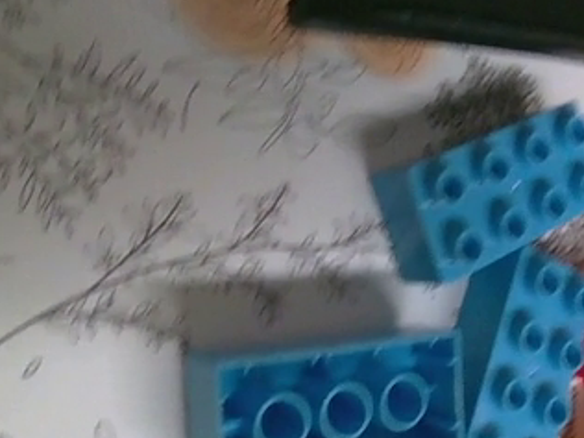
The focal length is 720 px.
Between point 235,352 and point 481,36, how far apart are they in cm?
9.5

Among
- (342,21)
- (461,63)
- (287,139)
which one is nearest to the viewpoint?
(342,21)

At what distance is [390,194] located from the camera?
0.186 metres

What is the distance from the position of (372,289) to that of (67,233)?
0.079 metres

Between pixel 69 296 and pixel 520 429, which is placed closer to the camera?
pixel 69 296

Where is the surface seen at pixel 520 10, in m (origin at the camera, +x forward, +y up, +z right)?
(0.173, 0.051, 0.055)

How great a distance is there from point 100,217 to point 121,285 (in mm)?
16

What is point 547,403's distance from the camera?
18.6 centimetres

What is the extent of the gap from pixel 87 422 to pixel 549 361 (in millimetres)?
121

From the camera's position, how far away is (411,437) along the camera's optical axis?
17.5cm

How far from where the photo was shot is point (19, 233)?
156 mm

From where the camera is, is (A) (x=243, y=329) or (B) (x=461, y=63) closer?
(A) (x=243, y=329)

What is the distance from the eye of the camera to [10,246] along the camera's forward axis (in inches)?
6.10

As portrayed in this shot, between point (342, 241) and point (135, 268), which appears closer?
point (135, 268)

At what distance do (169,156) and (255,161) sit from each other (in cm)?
2.2

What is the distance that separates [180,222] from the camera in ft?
0.560

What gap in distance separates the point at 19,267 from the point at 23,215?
11 millimetres

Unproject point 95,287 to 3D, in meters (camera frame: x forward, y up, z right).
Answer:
(0.162, -0.015, -0.043)

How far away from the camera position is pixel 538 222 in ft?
0.632

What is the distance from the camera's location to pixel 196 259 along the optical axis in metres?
0.172

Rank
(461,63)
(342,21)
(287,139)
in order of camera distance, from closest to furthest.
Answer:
(342,21)
(287,139)
(461,63)

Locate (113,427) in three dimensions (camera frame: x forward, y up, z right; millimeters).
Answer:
(162, -47, -40)

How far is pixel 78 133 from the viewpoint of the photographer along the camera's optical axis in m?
0.162
